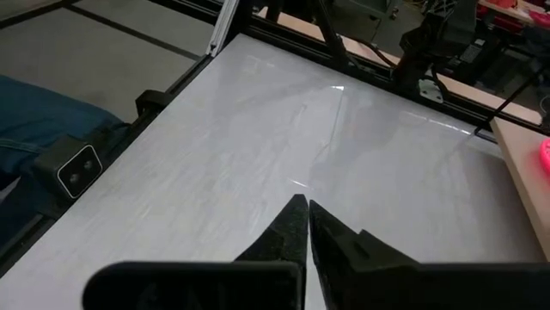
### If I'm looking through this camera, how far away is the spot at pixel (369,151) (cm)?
41.9 cm.

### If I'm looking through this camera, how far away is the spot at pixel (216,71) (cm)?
45.7 cm.

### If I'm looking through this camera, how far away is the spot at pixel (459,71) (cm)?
235.5 cm.

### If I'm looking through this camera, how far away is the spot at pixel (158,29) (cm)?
192.0 cm.

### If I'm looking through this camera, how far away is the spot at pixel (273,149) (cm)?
37.2 cm.

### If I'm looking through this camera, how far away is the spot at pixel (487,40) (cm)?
217.4 cm.

